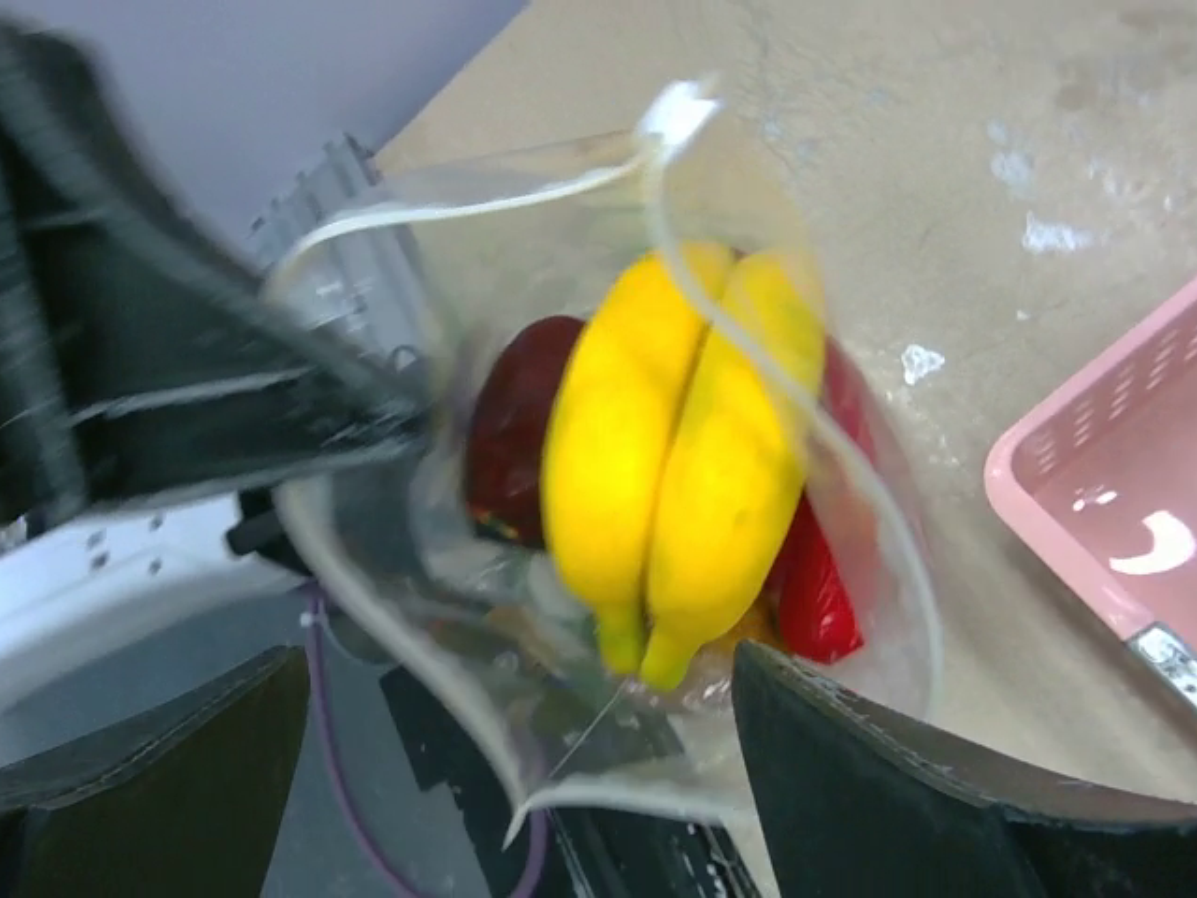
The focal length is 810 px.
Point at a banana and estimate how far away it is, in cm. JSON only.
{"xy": [629, 373], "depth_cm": 23.4}
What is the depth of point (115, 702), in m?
0.573
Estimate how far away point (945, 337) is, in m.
0.345
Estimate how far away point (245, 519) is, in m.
0.330
